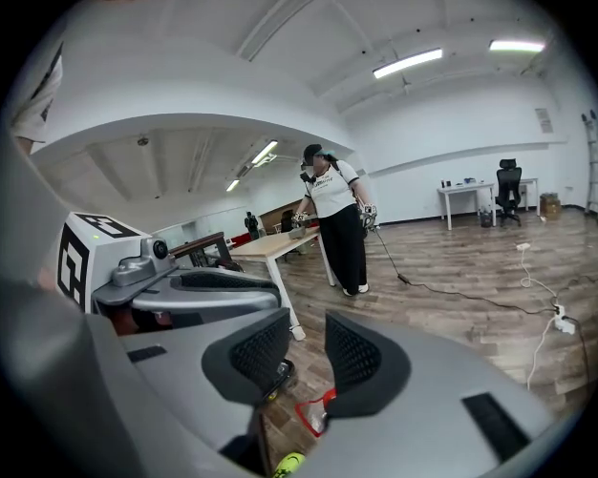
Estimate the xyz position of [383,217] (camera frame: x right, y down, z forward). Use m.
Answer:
(2.366, -0.620, 3.635)

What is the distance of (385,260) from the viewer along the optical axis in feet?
6.11

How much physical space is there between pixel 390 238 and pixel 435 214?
1527 mm

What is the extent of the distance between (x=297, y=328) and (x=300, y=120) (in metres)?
2.71

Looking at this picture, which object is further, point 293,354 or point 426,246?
point 426,246

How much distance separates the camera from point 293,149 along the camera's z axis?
4499 millimetres

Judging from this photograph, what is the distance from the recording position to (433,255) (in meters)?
1.49

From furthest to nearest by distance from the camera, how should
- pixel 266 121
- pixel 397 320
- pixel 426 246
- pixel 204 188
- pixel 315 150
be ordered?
pixel 204 188
pixel 426 246
pixel 266 121
pixel 315 150
pixel 397 320

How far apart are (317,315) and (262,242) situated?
1.02 meters

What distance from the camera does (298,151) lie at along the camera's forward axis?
14.733ft

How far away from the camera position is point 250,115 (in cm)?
128.1

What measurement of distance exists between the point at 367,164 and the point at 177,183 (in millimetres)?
6589

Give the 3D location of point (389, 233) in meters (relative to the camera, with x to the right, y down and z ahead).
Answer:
(2.051, -0.131, 2.928)

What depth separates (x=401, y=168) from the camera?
9.306 feet

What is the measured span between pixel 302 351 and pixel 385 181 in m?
3.99

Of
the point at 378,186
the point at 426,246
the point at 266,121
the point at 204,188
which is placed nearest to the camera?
the point at 266,121

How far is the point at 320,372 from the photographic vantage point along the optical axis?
72.1cm

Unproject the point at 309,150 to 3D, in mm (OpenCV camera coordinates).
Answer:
(91, -849, 1239)

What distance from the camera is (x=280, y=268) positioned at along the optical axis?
2.91 meters

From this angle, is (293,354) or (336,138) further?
(336,138)

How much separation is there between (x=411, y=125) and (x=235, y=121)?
3624 millimetres

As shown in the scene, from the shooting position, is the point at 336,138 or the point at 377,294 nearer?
the point at 377,294

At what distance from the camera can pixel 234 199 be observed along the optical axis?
6.10 meters
